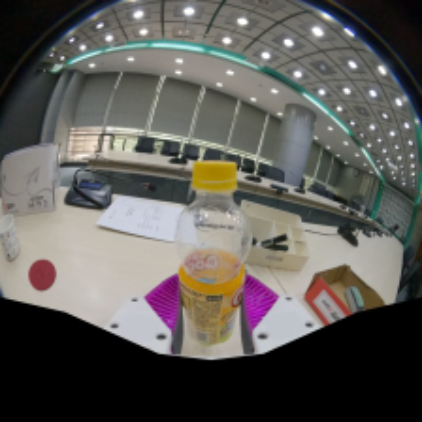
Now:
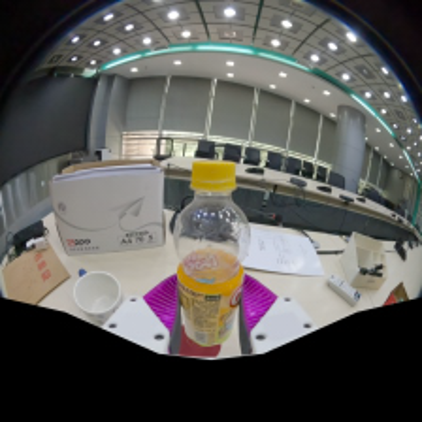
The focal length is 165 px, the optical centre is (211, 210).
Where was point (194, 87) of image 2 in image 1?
[143, 84]
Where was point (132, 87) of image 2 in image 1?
[87, 83]
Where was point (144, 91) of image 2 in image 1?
[96, 87]
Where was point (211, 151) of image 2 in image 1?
[150, 147]
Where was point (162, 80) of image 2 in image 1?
[114, 76]
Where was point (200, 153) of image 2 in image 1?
[139, 149]
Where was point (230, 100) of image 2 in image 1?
[175, 97]
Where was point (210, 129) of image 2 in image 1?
[151, 125]
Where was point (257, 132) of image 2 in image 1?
[197, 129]
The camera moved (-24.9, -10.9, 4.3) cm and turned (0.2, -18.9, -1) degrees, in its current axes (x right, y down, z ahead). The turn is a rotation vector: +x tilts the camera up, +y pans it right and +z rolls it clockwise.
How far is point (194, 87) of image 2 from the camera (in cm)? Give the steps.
Same point in image 1: (143, 84)
Lens distortion: too large to triangulate
Depth by eye ≈ 388.4 cm
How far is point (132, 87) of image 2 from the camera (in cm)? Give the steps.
Same point in image 1: (87, 83)
Lens distortion: too large to triangulate
Depth by eye ≈ 356.0 cm
